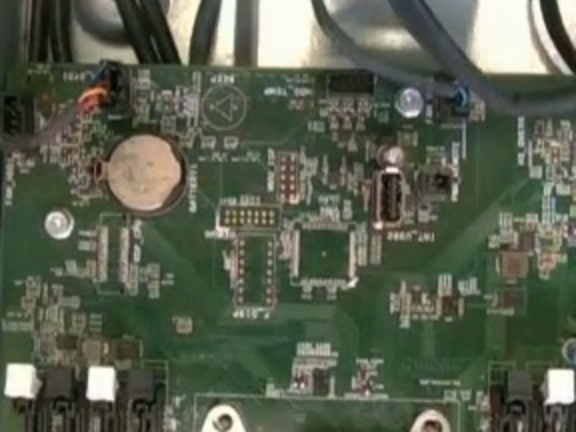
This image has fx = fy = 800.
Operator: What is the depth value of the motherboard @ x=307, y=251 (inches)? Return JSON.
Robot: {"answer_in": 8}
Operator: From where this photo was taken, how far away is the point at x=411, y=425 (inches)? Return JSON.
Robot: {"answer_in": 8}
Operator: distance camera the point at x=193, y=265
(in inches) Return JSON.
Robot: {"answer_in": 8}
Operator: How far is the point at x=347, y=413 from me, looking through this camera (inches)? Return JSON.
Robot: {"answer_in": 8}
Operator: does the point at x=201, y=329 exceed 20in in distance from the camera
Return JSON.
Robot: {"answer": false}
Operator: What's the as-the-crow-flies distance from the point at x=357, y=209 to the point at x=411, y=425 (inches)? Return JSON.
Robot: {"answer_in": 2}
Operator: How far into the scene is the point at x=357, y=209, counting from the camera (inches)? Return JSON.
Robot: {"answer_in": 8}
